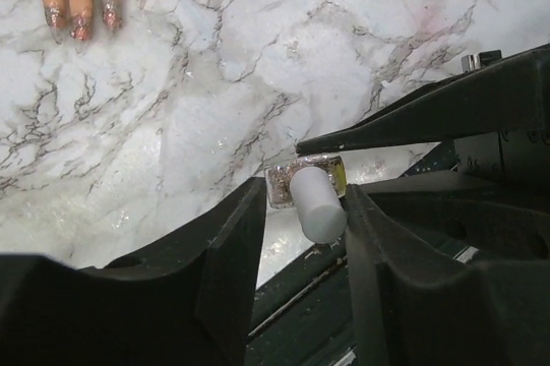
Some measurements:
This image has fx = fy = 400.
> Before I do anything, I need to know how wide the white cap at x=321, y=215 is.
around 1.4 centimeters
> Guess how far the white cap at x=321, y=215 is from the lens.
around 13.4 centimeters
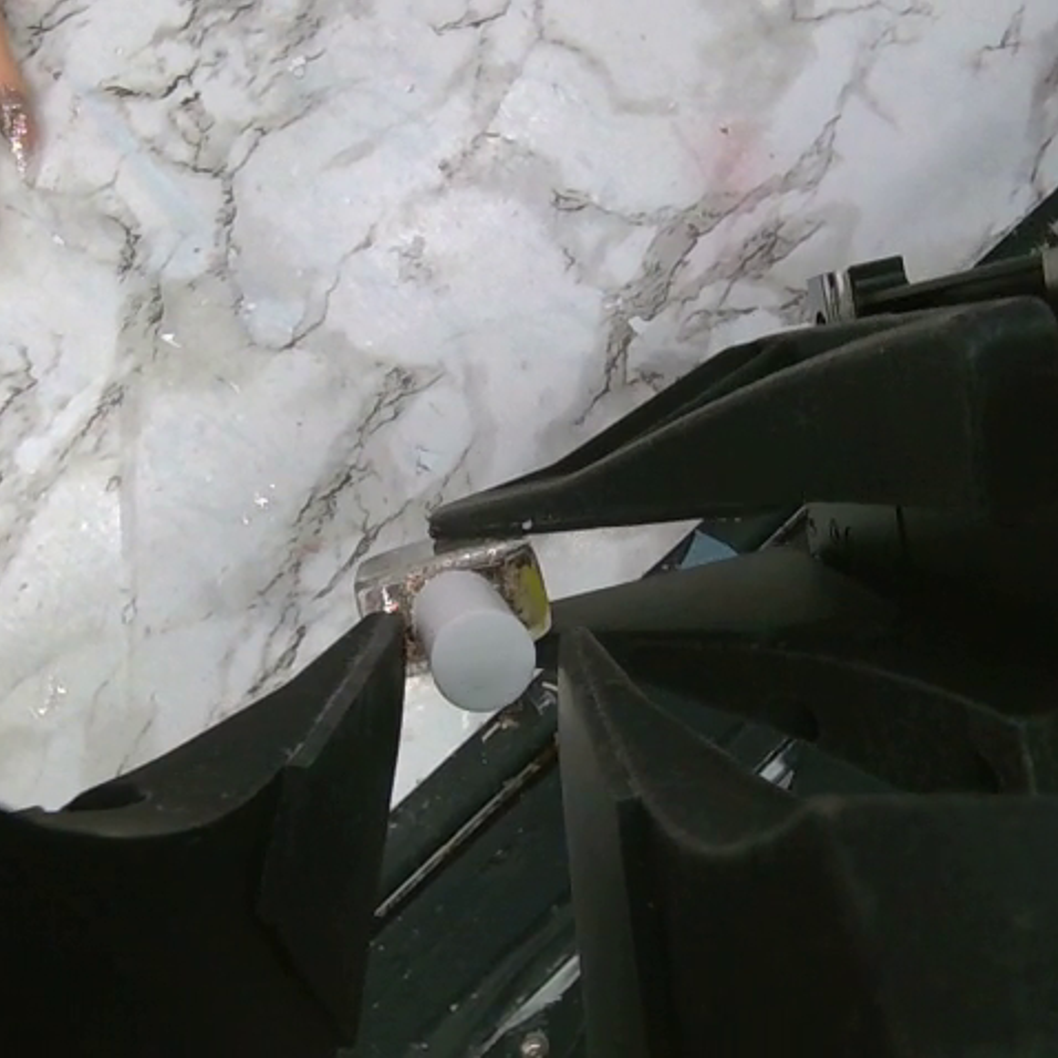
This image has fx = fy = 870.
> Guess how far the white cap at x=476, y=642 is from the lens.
around 12.4 centimeters
